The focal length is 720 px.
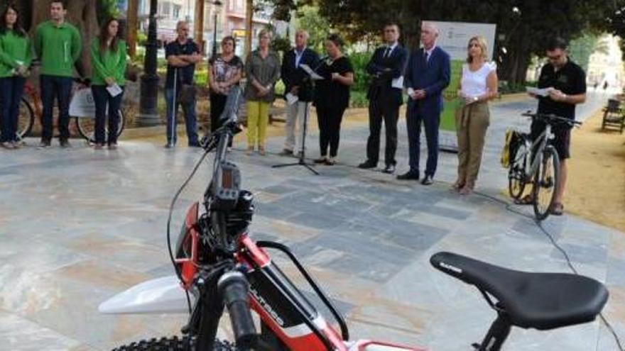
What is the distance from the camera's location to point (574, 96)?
24.3ft

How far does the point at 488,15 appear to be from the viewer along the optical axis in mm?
27391

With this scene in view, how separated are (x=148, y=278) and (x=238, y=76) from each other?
5.77 m

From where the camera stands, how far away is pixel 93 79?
948 centimetres

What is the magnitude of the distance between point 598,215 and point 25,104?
7.58 m

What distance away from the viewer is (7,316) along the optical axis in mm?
3910

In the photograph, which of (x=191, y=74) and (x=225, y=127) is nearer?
(x=225, y=127)

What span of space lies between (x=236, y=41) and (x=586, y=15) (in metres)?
26.7

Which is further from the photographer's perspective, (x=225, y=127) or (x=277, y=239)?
(x=277, y=239)

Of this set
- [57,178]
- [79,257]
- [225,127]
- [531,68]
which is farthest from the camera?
[531,68]

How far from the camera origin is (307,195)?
7.64m

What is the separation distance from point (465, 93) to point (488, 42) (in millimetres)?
3468

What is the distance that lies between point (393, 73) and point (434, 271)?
4221mm

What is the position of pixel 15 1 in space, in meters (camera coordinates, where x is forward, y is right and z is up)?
(13.17, -5.44, 3.21)

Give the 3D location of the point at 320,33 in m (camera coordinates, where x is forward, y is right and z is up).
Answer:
(42.88, 0.49, 8.48)

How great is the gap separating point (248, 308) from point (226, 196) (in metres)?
0.39

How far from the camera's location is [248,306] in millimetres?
1499

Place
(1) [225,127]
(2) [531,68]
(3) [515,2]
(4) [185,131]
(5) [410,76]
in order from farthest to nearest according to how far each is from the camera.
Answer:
(2) [531,68] > (3) [515,2] > (4) [185,131] > (5) [410,76] > (1) [225,127]

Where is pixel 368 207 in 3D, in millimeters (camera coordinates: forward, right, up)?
(7355, 579, -328)

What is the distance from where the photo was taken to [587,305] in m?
1.92

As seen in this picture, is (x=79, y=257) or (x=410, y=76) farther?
(x=410, y=76)

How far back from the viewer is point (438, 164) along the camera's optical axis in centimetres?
1083

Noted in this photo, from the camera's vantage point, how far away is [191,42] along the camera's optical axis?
1030cm
